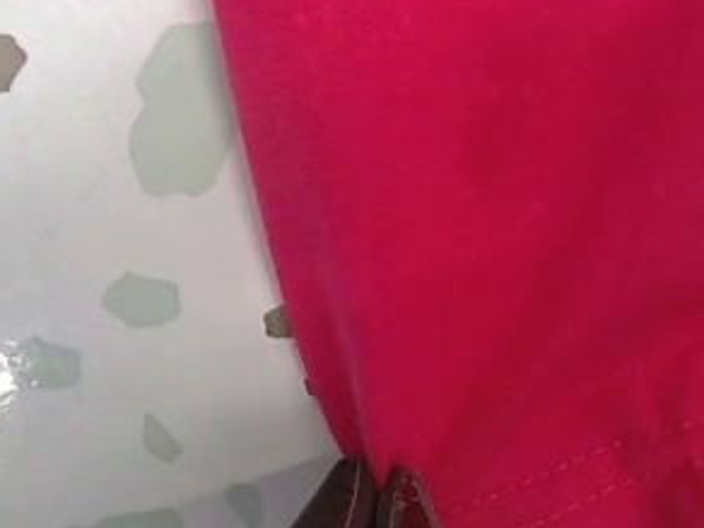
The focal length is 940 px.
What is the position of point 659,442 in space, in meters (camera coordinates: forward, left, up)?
(0.155, -0.052, -0.030)

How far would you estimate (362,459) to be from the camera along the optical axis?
14.4 cm

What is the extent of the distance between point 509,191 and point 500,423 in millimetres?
37

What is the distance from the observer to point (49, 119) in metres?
0.13

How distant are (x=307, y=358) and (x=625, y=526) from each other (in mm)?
63

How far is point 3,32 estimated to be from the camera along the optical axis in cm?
13.0

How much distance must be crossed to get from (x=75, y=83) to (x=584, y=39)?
7.3 centimetres

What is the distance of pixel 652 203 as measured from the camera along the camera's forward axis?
0.473 ft

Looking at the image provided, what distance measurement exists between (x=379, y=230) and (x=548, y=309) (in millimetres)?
30

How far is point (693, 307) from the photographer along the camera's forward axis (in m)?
0.15

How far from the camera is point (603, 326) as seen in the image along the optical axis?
14.8cm

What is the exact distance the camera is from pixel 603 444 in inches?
6.07

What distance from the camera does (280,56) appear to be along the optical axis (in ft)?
0.44

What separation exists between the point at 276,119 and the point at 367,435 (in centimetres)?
4.9

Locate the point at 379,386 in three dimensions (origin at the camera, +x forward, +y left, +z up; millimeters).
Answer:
(142, -4, -19)

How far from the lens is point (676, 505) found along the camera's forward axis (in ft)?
0.51

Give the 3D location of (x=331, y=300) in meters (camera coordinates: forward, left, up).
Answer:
(0.140, 0.003, -0.005)
